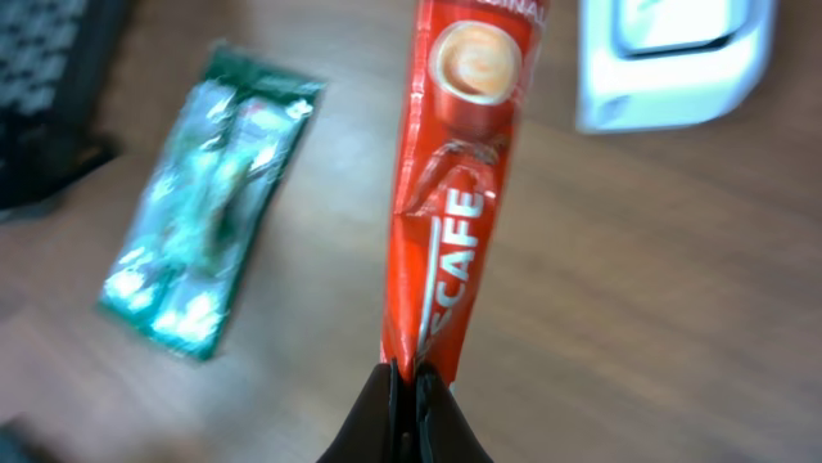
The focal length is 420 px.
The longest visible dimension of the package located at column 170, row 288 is 29.3 cm.
